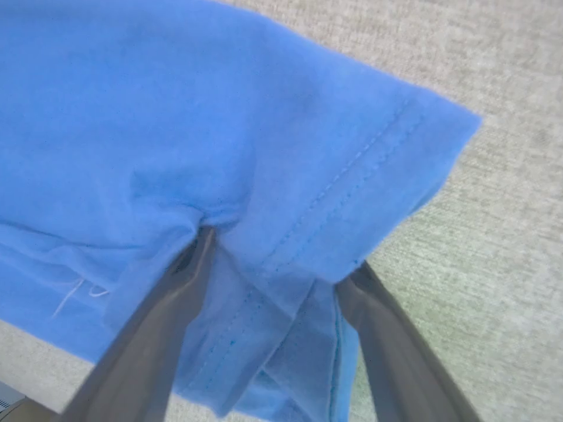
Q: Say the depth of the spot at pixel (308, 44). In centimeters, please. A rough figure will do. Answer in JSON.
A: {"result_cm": 8}
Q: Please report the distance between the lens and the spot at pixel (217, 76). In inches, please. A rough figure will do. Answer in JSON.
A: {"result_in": 4}
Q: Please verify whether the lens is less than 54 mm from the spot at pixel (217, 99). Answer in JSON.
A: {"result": false}
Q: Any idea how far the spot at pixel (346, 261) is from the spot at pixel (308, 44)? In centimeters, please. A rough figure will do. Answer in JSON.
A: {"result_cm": 6}
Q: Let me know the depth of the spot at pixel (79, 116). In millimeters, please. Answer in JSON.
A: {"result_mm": 97}
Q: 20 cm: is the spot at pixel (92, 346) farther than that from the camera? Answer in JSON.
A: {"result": false}
